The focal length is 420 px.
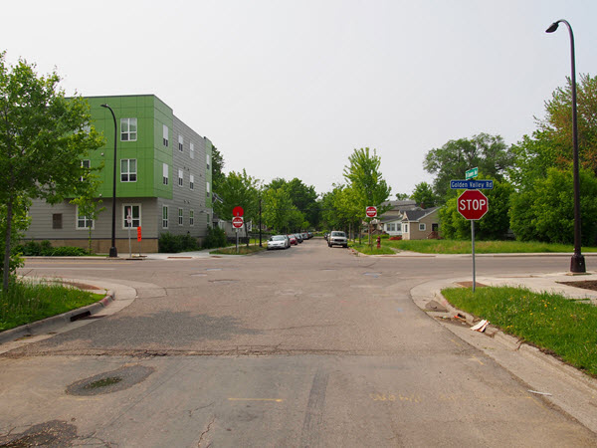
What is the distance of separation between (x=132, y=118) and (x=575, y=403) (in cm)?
3378

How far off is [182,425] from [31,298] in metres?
6.87

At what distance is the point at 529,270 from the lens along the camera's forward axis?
18.2 metres

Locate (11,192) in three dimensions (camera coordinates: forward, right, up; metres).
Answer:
(8.52, -5.87, 0.64)

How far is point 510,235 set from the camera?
4838cm

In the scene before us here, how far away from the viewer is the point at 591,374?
4.70 meters

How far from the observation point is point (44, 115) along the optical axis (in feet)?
28.0

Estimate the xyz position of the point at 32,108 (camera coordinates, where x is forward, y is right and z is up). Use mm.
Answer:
(8484, -5419, 2360)

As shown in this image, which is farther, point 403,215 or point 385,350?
point 403,215

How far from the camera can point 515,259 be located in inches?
982

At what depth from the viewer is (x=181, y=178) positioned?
125 feet

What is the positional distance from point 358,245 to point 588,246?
2058 cm

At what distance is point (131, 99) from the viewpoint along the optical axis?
32.4 metres

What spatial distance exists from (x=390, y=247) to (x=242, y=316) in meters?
30.7

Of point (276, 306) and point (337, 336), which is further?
point (276, 306)

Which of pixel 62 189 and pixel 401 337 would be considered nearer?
pixel 401 337

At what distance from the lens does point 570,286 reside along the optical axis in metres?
12.1

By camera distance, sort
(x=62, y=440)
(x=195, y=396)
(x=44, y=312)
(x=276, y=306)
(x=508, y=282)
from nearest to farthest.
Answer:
(x=62, y=440) → (x=195, y=396) → (x=44, y=312) → (x=276, y=306) → (x=508, y=282)

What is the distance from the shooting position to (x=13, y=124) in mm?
8414

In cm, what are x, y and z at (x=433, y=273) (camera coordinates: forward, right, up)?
(1723, 558, -204)

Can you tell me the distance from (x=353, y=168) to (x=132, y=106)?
60.8 ft

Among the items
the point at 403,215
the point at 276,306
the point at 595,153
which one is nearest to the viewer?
the point at 276,306

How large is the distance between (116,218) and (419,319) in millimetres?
29537
